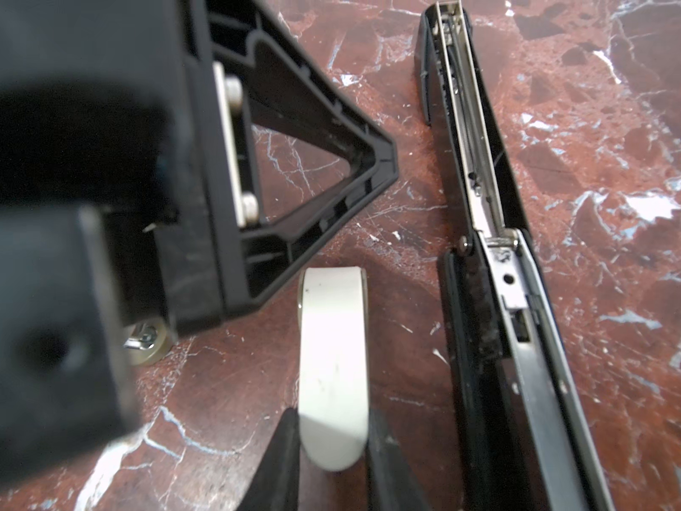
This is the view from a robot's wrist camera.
How far does the camera sit from the white strip at [333, 354]?

88 mm

what depth is the table at [639, 132] at

159 mm

Is the spot at pixel [325, 240] set back farther from the camera than the spot at pixel [566, 275]? True or false?

false

What's the depth to the spot at pixel [607, 114]?

165 mm

